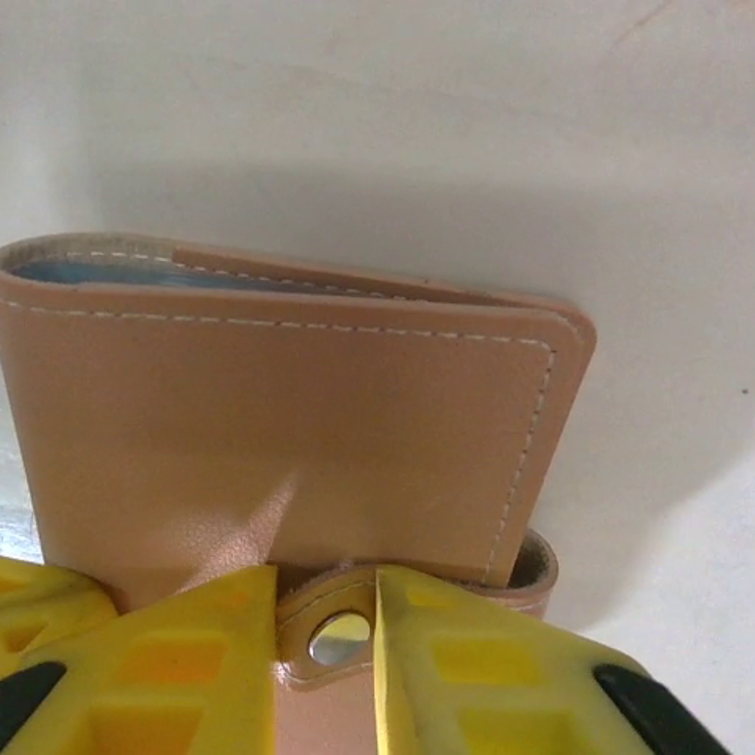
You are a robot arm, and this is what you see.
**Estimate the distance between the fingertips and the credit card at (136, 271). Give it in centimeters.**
5.6 centimeters

